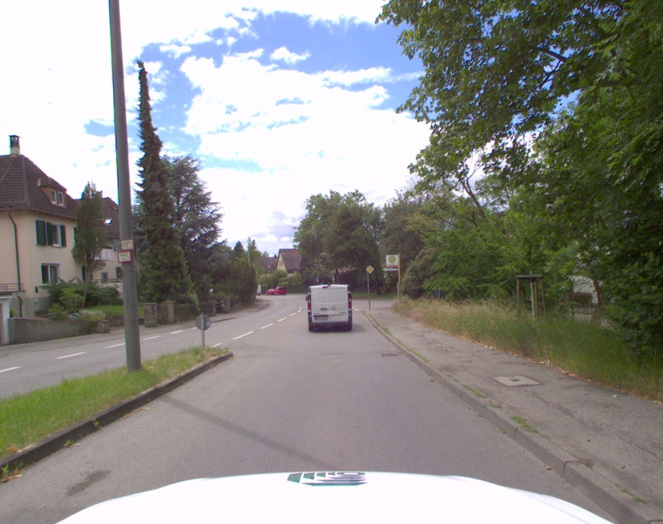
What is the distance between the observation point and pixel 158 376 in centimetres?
790

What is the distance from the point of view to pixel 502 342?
415 inches

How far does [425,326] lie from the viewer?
1800 cm

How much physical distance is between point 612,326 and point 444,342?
5.18 metres

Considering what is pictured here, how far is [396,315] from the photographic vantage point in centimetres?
2561

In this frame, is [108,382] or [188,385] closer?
[108,382]

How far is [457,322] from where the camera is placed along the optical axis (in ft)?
47.6

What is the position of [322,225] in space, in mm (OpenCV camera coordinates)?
(-1464, -4954, 68732)

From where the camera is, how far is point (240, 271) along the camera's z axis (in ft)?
152

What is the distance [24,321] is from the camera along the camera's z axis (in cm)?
2407

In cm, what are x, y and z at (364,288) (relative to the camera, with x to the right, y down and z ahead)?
(487, 408, 7179)

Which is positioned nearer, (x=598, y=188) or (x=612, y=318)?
(x=598, y=188)

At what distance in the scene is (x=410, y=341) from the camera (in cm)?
1355

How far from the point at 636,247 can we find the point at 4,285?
112 ft

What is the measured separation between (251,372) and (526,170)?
7.60 m

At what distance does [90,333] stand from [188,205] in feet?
78.0

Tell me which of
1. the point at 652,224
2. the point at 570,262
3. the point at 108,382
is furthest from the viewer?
the point at 570,262

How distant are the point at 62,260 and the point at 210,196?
53.8 feet

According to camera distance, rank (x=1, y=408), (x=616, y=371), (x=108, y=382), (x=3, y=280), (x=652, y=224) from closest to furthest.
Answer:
(x=1, y=408), (x=616, y=371), (x=108, y=382), (x=652, y=224), (x=3, y=280)

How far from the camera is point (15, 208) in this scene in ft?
97.2

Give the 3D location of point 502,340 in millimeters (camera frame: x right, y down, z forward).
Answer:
(3768, 1733, 10598)

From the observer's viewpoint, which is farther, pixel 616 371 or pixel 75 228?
pixel 75 228

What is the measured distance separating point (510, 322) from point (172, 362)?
759 centimetres
